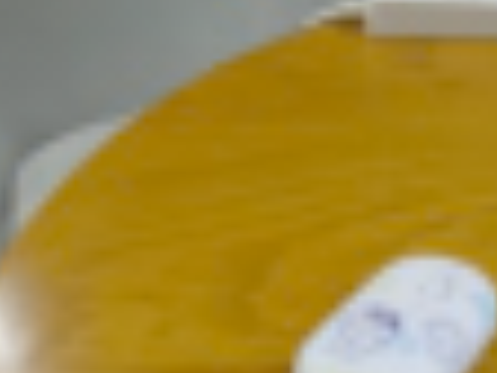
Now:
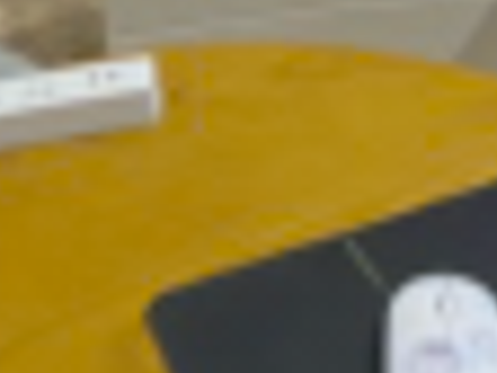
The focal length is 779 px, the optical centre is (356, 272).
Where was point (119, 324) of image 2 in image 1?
out of view
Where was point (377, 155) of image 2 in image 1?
out of view
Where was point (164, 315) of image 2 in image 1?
out of view
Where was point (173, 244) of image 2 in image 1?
out of view
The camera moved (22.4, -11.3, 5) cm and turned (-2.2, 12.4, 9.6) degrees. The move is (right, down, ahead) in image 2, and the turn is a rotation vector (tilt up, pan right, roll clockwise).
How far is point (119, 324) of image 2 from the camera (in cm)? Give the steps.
Match in image 1: out of view, so can't triangulate
Estimated depth ≈ 39.2 cm
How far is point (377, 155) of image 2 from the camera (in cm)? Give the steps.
Match in image 1: out of view, so can't triangulate
Estimated depth ≈ 49.6 cm
